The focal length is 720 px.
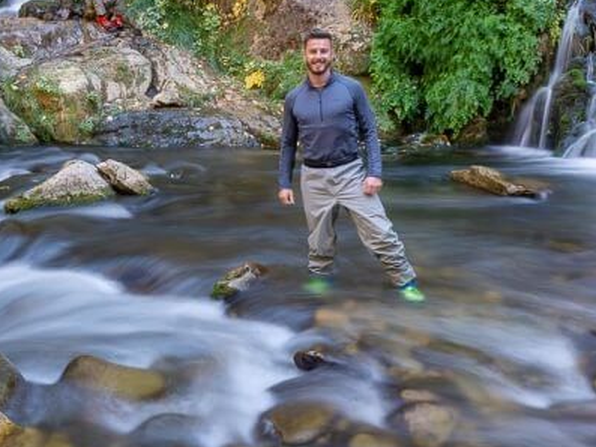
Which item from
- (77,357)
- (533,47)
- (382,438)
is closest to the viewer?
(382,438)

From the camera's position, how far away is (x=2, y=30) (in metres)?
13.3

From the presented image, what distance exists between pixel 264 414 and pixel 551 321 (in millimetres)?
2262

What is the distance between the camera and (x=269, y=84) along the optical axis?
13580mm

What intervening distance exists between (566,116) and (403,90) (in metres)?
2.55

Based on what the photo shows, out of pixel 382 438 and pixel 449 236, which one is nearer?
pixel 382 438

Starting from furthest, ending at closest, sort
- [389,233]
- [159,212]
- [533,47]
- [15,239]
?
[533,47]
[159,212]
[15,239]
[389,233]

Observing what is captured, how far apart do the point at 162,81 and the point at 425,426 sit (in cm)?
1052

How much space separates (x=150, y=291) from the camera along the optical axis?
5966 millimetres

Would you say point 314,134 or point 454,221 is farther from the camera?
point 454,221

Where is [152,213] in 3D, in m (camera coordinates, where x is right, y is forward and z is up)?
(-1.68, 8.14, 0.11)

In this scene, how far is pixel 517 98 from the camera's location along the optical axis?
1229 cm

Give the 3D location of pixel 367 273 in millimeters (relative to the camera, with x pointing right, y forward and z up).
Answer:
(544, 5987, -408)

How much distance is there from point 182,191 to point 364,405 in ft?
18.8

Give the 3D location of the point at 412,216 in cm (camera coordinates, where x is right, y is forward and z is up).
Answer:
(121, 809, 7)

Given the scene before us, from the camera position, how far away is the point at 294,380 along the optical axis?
172 inches

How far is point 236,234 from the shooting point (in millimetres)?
7333

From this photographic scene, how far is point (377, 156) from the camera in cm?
510

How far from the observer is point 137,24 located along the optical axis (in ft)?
48.3

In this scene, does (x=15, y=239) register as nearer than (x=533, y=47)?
Yes

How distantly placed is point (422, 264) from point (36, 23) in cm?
1062

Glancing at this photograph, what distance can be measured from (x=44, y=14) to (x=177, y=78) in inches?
150

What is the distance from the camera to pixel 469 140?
1256cm
